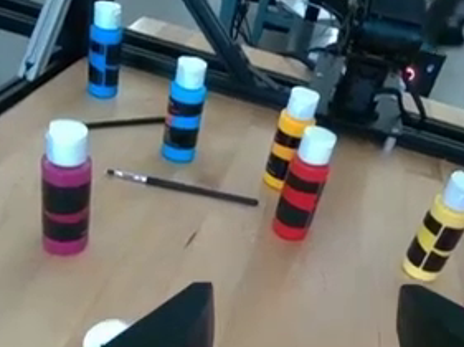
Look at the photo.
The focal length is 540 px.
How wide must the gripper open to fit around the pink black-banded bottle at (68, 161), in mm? 32 millimetres.
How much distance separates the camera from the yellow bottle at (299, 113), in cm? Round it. 49 centimetres.
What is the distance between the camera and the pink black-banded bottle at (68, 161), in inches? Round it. 14 inches.
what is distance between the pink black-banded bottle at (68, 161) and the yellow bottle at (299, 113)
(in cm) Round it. 22 centimetres.
